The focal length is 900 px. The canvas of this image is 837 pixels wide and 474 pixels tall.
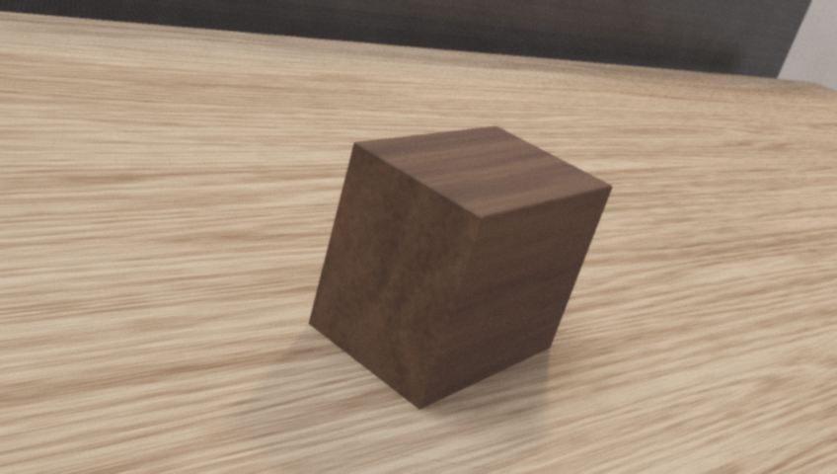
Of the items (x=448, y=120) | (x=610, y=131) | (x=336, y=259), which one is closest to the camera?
(x=336, y=259)

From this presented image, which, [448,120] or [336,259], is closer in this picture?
[336,259]

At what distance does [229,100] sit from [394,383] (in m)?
0.259

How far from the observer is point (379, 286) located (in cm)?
28.7

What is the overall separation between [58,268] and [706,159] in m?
0.488

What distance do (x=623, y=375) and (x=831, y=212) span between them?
13.88 inches

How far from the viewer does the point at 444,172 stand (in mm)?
280

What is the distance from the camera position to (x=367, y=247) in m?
0.287

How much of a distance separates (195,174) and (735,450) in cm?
24.7

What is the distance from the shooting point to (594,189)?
0.305 meters

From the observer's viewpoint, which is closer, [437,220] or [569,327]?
[437,220]

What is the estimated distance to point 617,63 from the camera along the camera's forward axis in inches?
38.51

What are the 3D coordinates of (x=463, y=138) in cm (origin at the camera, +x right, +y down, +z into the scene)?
(1.6, -3.4, 31.6)

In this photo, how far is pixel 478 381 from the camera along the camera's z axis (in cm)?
30.7

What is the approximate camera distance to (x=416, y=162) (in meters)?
0.281

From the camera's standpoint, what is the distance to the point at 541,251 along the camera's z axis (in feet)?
0.969

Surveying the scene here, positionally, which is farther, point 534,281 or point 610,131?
point 610,131

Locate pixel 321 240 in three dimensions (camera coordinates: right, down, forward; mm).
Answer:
(-40, 1, 373)

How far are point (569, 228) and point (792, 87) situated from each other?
2.825 ft

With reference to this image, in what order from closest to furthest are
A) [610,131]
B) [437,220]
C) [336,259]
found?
[437,220] → [336,259] → [610,131]

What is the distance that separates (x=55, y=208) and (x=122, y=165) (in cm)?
5.4

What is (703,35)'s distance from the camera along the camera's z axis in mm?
1045

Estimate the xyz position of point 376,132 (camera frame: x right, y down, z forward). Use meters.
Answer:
(-0.024, -0.059, 0.513)
